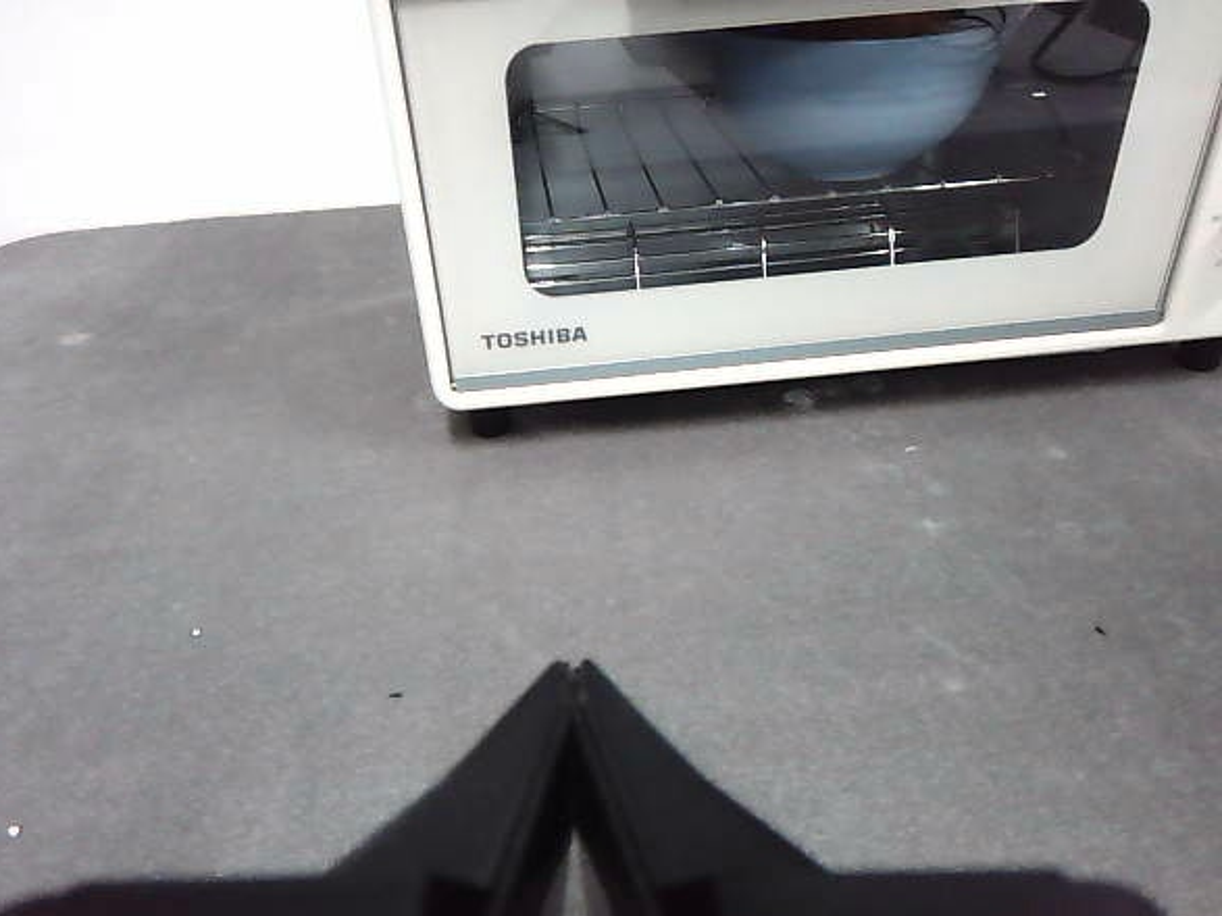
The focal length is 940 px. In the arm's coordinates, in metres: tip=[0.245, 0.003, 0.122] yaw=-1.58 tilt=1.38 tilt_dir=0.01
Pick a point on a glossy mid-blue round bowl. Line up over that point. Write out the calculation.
Glossy mid-blue round bowl: pixel (852, 94)
Where the gripper would land: below the image
Gap right in the image ~ 0.099 m
Gap up in the image ~ 0.269 m
Image right, in the arm's axes = (cos(yaw), sin(yaw)) = (cos(-1.58), sin(-1.58)) = (-0.009, -1.000)
Image up, in the arm's axes = (-sin(yaw), cos(yaw)) = (1.000, -0.009)
Move = gap right * image right + gap up * image up = 0.099 * (-0.009, -1.000) + 0.269 * (1.000, -0.009) = (0.268, -0.101) m
New position = tip + move = (0.245, 0.003) + (0.268, -0.101) = (0.513, -0.098) m
Length of the move = sqrt(0.268**2 + (-0.101)**2) = 0.286 m
Lined up already (within 0.02 m)? 0.286 >= 0.02, so no
